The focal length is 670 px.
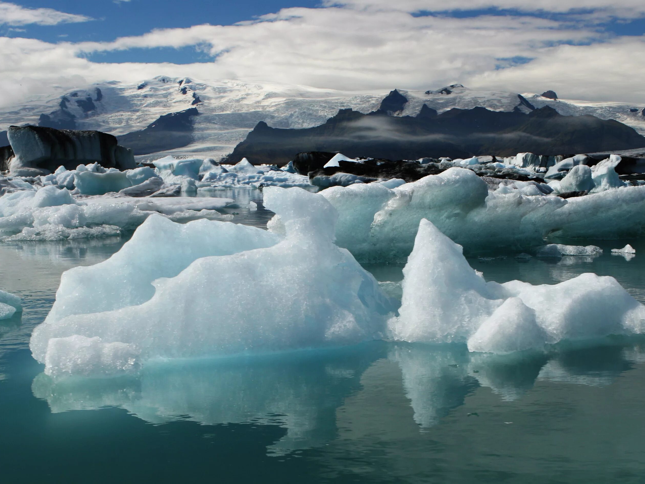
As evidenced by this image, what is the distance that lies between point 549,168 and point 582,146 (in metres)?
50.2

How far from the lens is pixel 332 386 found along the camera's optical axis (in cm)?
244

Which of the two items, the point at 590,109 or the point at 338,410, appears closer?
the point at 338,410

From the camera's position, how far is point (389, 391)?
237 cm

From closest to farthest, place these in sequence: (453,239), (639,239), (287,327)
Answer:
1. (287,327)
2. (453,239)
3. (639,239)

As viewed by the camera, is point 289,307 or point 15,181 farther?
point 15,181

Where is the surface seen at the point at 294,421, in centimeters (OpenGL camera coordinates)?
(-9, -57, -212)

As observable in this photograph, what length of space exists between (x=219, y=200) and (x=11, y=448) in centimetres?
1092

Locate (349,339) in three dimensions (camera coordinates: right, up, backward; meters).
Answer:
(0.11, -0.42, -2.89)

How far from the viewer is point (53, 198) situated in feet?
34.7

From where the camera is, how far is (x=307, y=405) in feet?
7.40

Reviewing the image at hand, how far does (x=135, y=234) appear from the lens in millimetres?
3211

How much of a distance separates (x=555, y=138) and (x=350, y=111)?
2305cm

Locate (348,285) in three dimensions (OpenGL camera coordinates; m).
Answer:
(0.12, -0.20, -3.15)

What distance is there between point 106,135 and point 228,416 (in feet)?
89.9

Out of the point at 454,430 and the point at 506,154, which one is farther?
the point at 506,154

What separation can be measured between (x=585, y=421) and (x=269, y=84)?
261 ft

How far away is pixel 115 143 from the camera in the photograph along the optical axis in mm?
28548

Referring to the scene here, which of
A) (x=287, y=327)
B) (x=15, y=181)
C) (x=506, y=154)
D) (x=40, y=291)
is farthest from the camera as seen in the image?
(x=506, y=154)

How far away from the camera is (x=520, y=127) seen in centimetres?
7865

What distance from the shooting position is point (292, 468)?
177 centimetres

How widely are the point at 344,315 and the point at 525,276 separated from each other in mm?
2321

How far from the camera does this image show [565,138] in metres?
72.0
